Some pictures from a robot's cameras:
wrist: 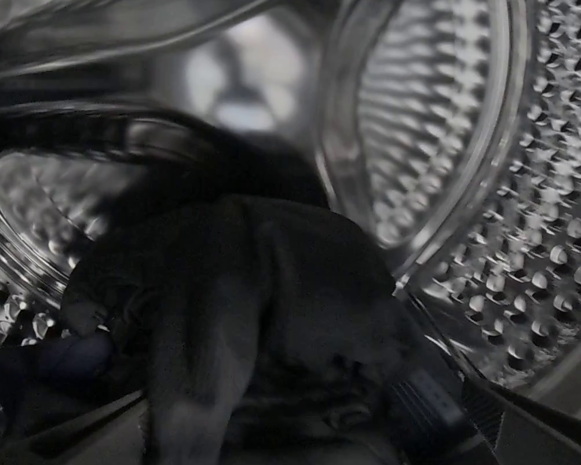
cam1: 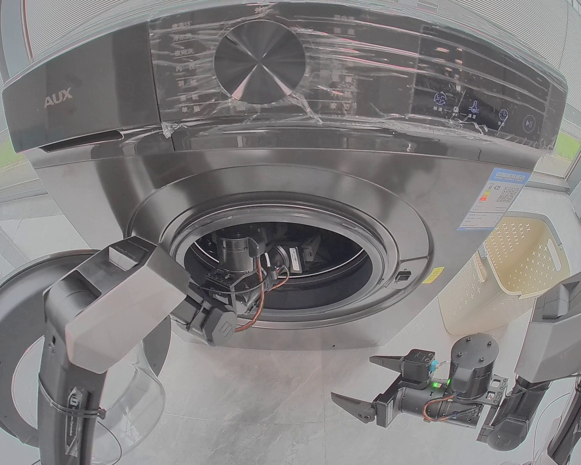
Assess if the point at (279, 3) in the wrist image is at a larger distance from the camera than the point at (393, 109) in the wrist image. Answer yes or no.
no
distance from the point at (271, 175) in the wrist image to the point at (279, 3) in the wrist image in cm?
10.8
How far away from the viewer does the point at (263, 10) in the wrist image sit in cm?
14.5
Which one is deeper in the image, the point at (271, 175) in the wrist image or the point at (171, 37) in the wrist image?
point at (271, 175) in the wrist image
